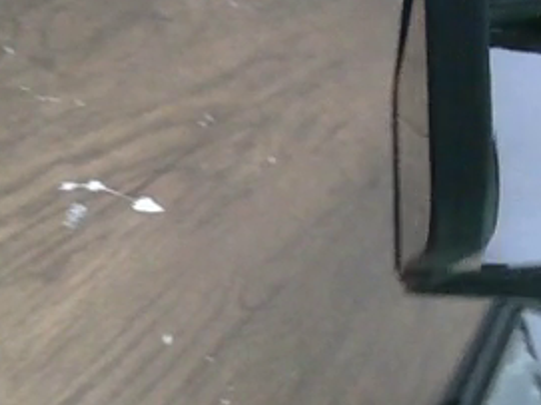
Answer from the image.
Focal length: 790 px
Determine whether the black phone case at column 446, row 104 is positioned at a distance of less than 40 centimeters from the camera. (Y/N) Y
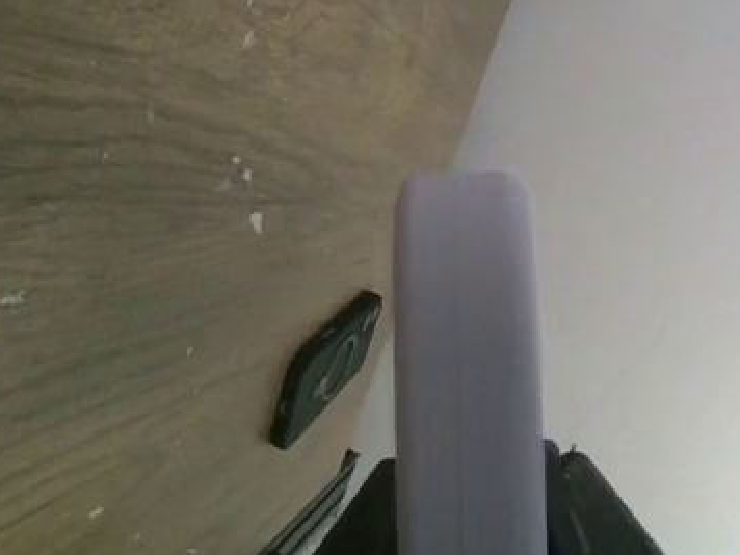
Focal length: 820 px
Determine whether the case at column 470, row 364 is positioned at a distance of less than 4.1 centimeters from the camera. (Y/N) N
